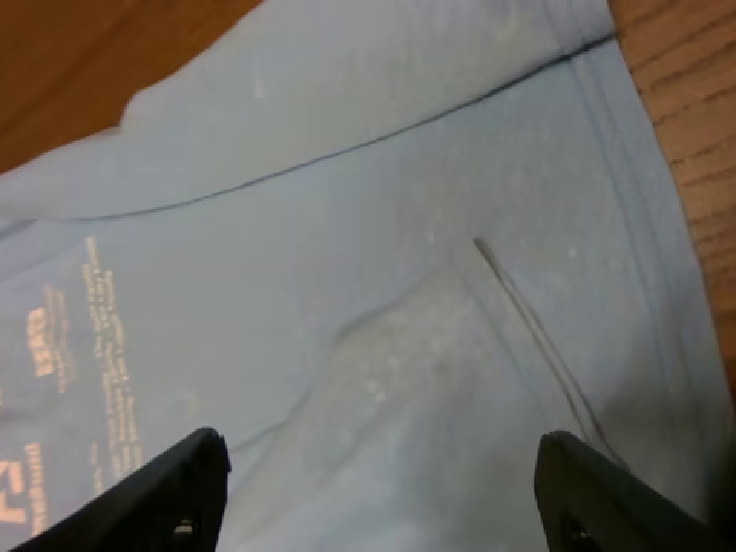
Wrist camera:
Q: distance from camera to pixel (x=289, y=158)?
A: 20.4 centimetres
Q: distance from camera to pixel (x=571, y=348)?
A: 14.8 centimetres
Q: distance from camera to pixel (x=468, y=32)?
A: 16.9 centimetres
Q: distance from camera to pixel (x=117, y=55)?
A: 27.1 centimetres
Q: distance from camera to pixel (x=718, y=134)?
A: 13.0 centimetres
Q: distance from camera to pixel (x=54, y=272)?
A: 29.2 centimetres
